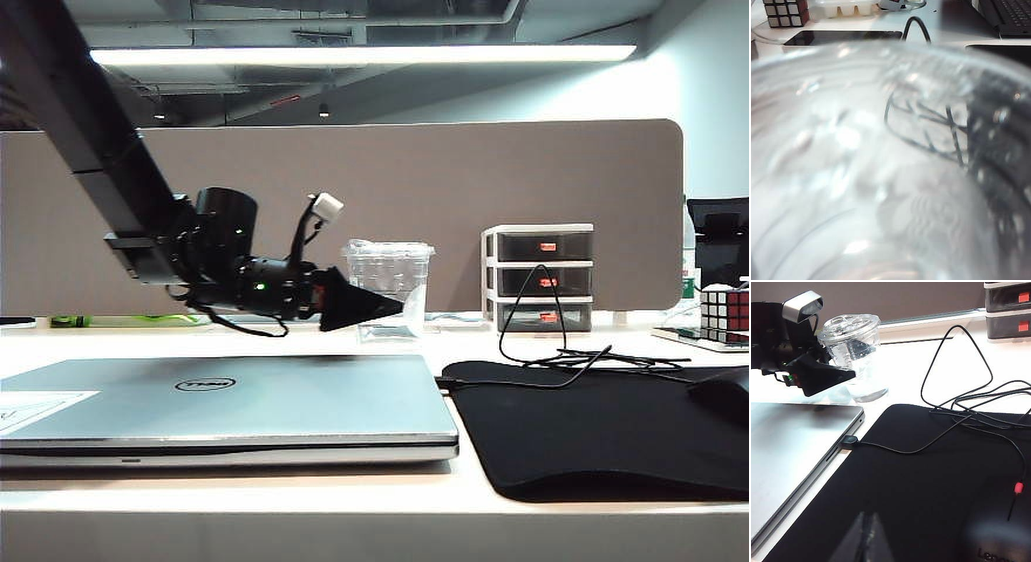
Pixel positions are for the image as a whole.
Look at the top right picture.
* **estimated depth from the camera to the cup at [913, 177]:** 25.7 cm.
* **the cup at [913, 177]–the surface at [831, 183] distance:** 6.5 cm.
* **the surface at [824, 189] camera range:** 25.7 cm.
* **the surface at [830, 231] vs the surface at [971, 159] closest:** The surface at [830, 231].
